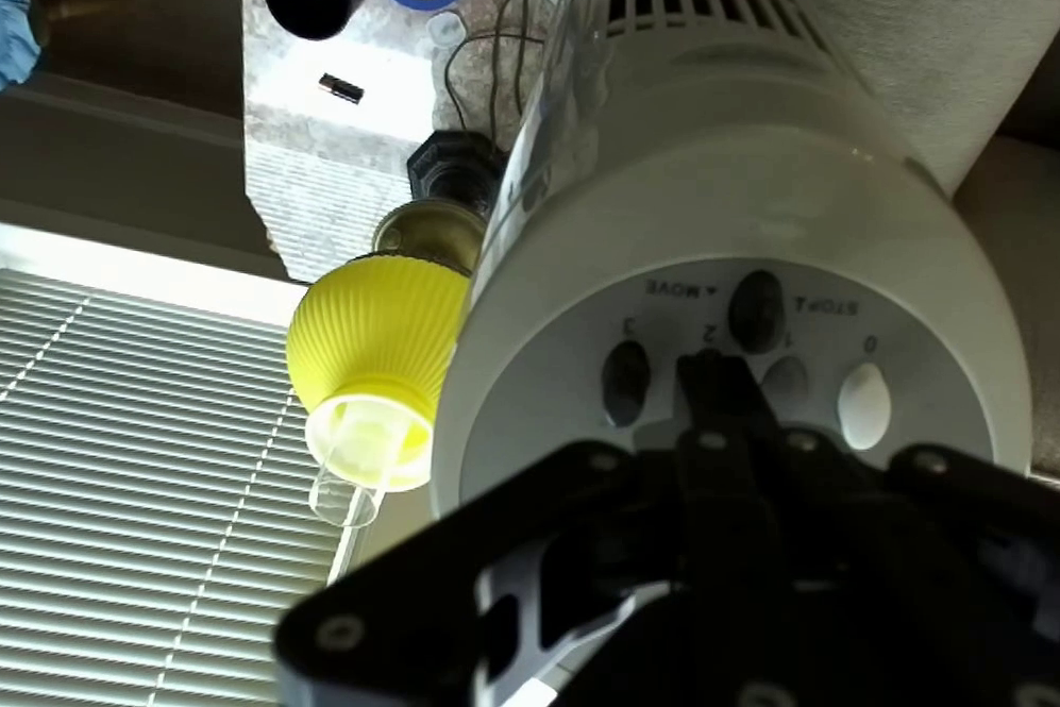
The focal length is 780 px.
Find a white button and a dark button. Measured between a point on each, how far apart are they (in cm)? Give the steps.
White button: at (864, 394), depth ~ 17.2 cm
Dark button: at (628, 365), depth ~ 17.2 cm
Offset across the image ~ 5.2 cm
Depth offset = 17.2 - 17.2 = 0.0 cm
Straight-line distance = sqrt(offset across the image**2 + depth offset**2) = sqrt(5.2**2 + 0.0**2) = 5.2 cm
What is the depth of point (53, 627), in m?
0.772
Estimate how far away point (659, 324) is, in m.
0.171
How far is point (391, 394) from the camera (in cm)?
58.8
